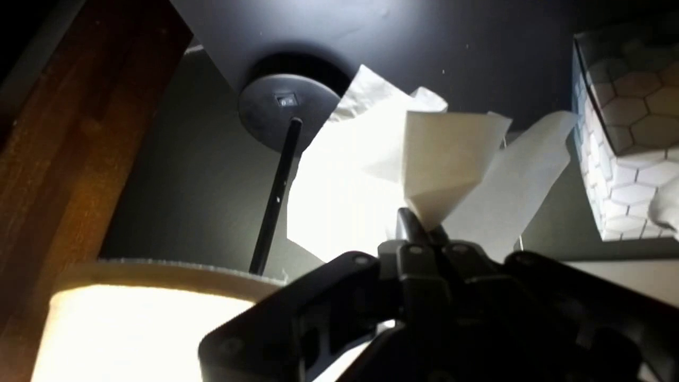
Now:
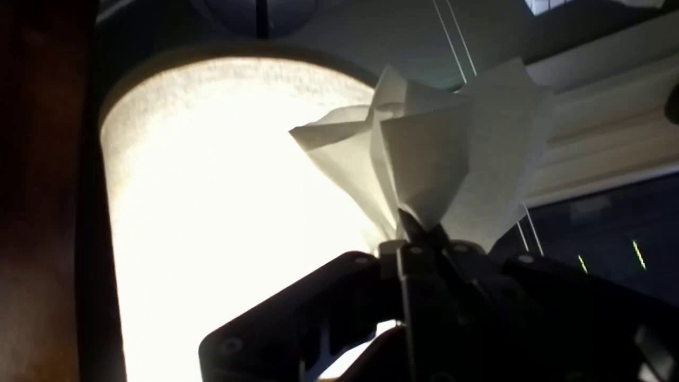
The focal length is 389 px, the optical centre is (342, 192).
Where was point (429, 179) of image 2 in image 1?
moved
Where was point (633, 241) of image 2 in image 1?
out of view
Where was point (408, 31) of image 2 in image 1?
hidden
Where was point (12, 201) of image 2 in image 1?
[11, 311]
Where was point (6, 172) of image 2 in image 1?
[15, 278]
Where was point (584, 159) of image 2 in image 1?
out of view
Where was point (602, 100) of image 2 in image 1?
hidden
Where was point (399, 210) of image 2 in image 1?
moved
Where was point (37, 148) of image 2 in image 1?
[55, 250]
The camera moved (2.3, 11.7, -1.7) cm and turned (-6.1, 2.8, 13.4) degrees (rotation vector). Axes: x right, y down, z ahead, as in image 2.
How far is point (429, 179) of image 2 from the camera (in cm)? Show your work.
Same point in image 1: it moved, so can't triangulate
Depth by eye ~ 15.6 cm
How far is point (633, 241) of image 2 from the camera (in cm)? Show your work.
Same point in image 1: out of view, so can't triangulate
Depth by eye ~ 44.4 cm
